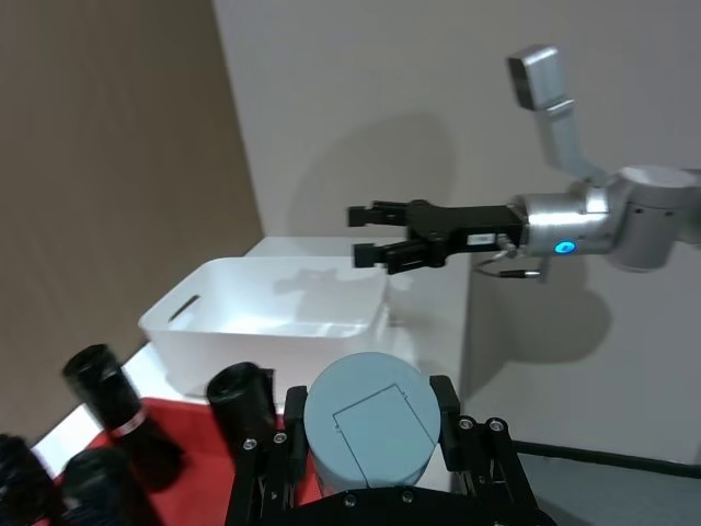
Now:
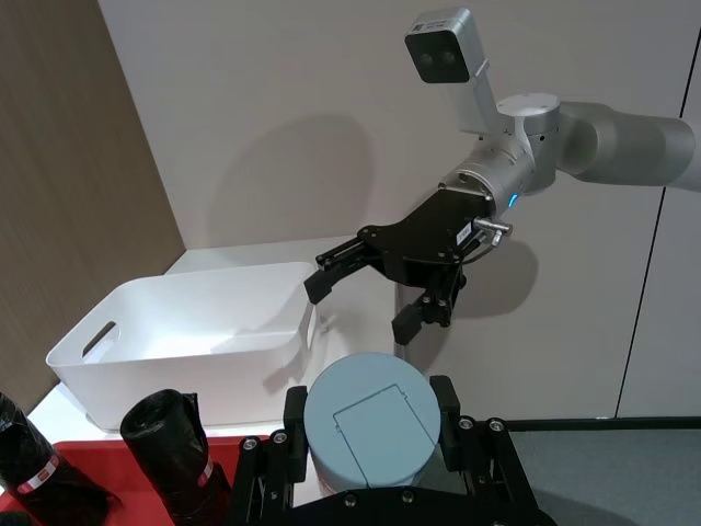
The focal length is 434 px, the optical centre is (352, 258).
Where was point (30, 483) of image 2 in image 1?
[121, 429]
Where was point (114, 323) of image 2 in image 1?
[198, 296]
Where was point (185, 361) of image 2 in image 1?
[262, 339]
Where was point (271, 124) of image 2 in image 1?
[359, 120]
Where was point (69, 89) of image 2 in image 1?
[180, 78]
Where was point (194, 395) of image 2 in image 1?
[271, 370]
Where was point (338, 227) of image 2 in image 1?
hidden
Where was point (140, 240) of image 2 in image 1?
[226, 222]
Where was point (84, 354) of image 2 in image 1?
[170, 321]
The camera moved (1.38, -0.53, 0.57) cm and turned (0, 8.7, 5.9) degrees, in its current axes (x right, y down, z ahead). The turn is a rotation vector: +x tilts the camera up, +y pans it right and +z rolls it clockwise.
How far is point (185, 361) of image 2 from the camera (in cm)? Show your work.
In image 1: (262, 339)
Lens distortion: small
With the camera's turn undone = (262, 339) rotated by (0, -8.7, -5.9) degrees = (200, 355)
Shift in x = 200 - 185 = 15 px
Pixels from centre = 200 - 352 = -152 px
Depth = (focal length * move right - pixels from centre * move ahead) / shift = (434 * 1.38 - (-152) * 0.57) / 15 = (598.92 - (-86.64)) / 15 = 685.56 / 15 = 45.7 cm
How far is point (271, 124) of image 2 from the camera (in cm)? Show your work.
In image 1: (359, 120)
Lens distortion: small
With the camera's turn undone = (359, 120) rotated by (0, -8.7, -5.9) degrees = (278, 122)
Shift in x = 278 - 271 = 7 px, too small to triangulate
Estimated depth ~ 83.7 cm
